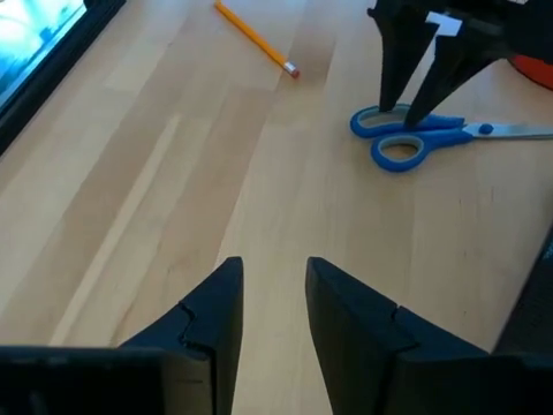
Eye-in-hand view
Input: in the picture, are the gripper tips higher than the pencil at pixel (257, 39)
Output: no
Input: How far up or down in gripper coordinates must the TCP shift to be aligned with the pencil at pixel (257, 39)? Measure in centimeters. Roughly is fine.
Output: 9 up
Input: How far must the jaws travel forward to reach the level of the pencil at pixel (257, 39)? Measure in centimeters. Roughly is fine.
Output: 37
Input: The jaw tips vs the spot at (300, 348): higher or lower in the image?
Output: higher
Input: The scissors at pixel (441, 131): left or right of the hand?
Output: right
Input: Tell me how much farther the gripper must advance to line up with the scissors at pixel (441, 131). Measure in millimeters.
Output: 234
